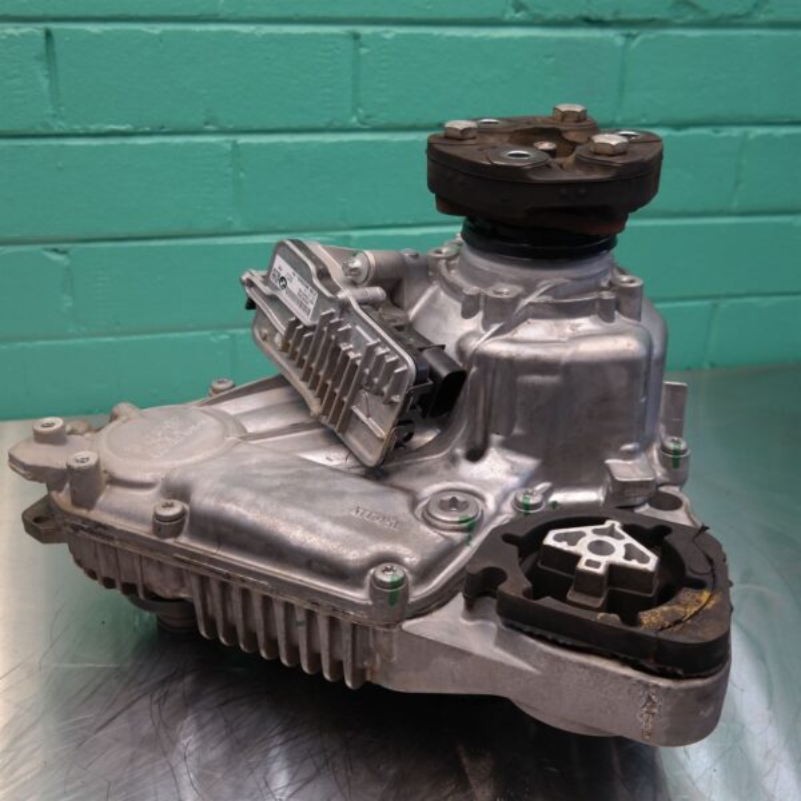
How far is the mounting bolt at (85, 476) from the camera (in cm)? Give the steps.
Endpoints: (83, 450), (89, 508)
Physical span ≈ 3.3 cm
Apparent span = √((89 − 83)² + (508 − 450)²) = 58 px
Focal length ≈ 930 px
Distance = focal length × physical span / apparent span = 930 × 3.3 / 58 = 52.9 cm
